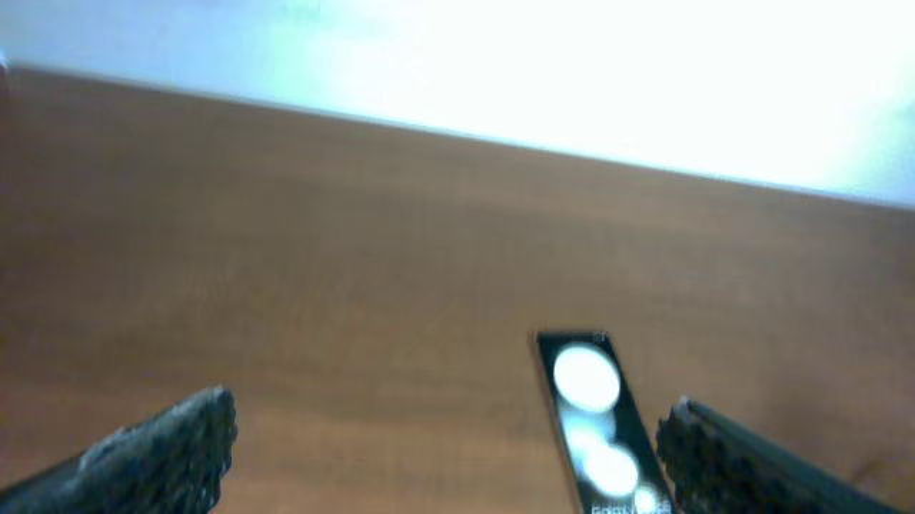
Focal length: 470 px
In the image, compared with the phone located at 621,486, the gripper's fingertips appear higher.
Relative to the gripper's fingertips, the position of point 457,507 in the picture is lower.
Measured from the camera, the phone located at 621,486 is 32.8 cm away.
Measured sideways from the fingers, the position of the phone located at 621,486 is 11.6 cm right.
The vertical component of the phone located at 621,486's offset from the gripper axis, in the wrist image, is 21.8 cm down.
